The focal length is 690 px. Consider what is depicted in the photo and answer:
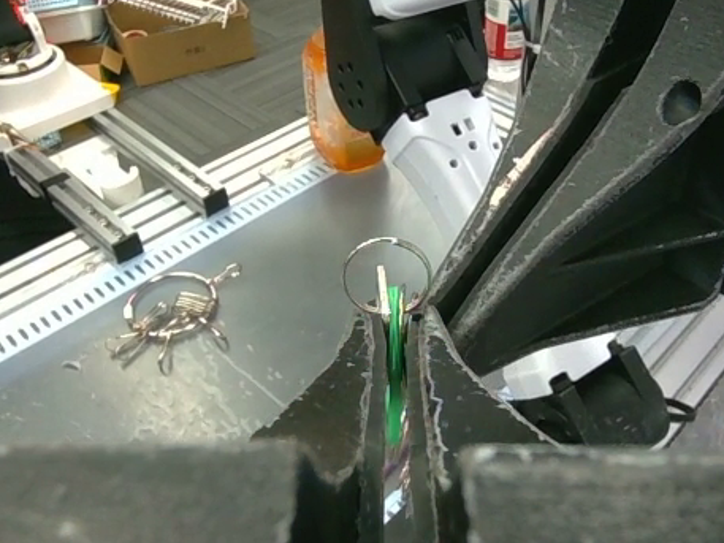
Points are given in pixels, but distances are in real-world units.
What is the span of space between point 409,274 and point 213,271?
0.649 ft

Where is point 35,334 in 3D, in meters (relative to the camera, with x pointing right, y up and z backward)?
(-0.299, -0.058, -0.654)

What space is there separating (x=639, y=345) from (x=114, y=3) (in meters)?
2.401

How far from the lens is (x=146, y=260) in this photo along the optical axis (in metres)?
0.719

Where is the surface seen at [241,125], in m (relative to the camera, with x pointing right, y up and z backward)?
(-0.399, 0.490, -2.311)

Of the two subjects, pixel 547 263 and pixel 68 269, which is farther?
pixel 68 269

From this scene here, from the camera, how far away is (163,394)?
23.54 inches

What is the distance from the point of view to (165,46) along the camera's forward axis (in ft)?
8.193

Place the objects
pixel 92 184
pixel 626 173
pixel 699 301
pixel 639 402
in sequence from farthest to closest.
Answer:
pixel 92 184
pixel 639 402
pixel 699 301
pixel 626 173

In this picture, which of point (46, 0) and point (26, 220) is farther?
point (46, 0)

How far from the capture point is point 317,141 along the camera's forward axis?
0.809 m

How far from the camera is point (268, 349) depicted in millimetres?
628

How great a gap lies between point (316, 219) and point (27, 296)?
29.4 centimetres

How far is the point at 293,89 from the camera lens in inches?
97.36

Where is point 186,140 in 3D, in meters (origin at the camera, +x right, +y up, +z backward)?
(-0.569, 0.431, -2.262)

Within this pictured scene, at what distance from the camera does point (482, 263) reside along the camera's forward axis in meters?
0.154

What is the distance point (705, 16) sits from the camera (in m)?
0.124

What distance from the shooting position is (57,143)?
87.2cm

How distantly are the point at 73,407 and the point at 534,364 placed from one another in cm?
39.4

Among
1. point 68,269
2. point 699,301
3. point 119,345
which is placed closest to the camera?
point 699,301

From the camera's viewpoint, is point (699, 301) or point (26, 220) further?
point (26, 220)

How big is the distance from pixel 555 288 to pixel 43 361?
58.2 cm

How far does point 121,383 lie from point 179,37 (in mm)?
2159
